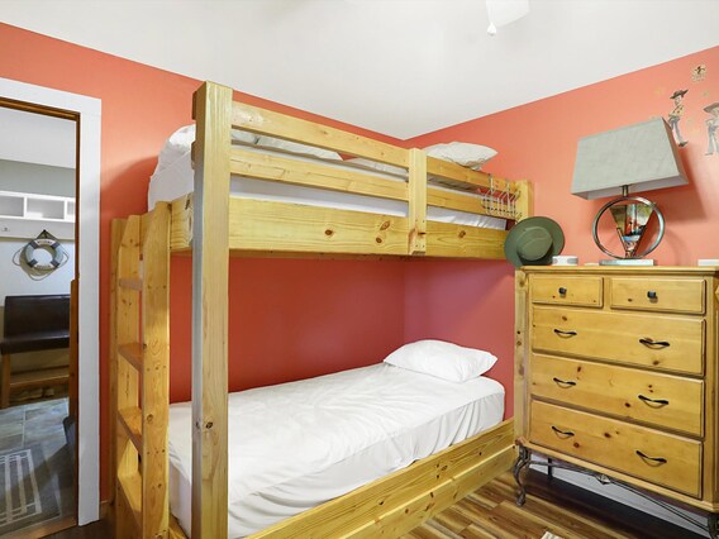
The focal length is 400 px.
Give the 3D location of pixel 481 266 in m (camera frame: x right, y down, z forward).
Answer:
(0.86, -0.02, 2.82)

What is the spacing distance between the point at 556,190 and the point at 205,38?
6.94 feet

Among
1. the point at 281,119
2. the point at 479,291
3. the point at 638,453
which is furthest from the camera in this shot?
the point at 479,291

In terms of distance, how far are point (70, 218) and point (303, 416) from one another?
3690mm

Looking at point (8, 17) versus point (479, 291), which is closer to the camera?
point (8, 17)

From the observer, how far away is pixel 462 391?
2.38 meters

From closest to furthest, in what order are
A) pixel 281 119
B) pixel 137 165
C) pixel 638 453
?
pixel 281 119
pixel 638 453
pixel 137 165

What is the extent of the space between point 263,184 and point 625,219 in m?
1.83

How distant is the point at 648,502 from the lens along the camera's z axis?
2.04m

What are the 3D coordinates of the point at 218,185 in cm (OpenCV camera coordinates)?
(-43, -26, 124)

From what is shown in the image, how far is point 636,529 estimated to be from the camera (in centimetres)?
191

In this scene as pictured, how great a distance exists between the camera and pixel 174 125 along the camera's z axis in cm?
224

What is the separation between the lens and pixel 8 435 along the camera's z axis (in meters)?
2.99

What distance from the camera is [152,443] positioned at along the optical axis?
1444mm

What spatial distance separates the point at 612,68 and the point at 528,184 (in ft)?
2.38

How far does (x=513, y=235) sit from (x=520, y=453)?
4.06ft

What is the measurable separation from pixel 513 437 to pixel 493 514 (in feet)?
1.92

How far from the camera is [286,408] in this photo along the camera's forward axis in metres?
2.05

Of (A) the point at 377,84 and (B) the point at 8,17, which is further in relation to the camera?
(A) the point at 377,84

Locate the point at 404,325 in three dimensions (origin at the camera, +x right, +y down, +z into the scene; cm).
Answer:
(38, 48, 341)

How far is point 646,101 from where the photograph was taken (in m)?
2.10

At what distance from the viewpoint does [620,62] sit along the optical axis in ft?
6.79

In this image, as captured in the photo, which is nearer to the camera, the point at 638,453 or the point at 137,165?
the point at 638,453
